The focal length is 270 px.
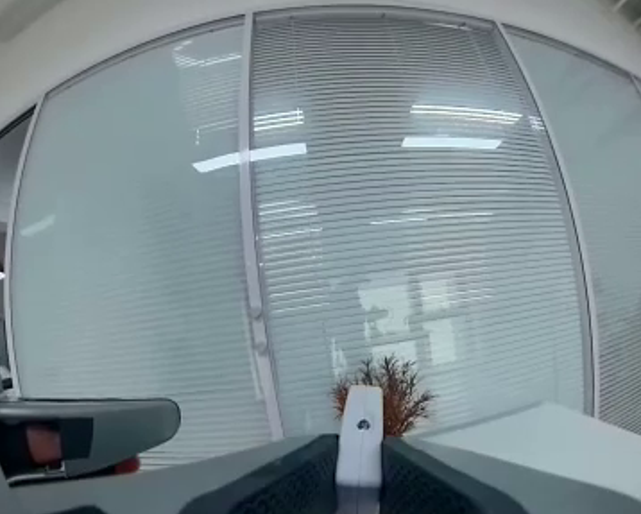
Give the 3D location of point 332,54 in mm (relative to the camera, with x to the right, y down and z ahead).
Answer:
(20, -755, 926)

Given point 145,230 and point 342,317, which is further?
point 145,230

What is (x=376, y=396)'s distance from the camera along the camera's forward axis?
10.8 cm

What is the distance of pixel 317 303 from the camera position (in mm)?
730

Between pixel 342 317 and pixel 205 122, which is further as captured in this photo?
pixel 205 122

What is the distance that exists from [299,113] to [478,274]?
757mm

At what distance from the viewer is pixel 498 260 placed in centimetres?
71.7

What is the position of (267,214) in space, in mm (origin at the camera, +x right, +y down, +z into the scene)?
(-152, -125, 795)

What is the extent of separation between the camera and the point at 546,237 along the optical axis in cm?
72.2

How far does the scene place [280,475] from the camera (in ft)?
0.22

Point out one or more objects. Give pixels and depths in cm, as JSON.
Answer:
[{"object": "slim white remote control", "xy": [357, 468], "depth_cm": 8.5}]

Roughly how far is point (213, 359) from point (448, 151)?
3.113 feet

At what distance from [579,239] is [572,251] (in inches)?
2.07

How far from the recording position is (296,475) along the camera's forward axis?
0.07 m

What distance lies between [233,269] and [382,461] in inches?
28.72

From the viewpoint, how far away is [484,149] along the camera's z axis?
0.80 m

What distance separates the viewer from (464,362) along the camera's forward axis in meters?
0.66
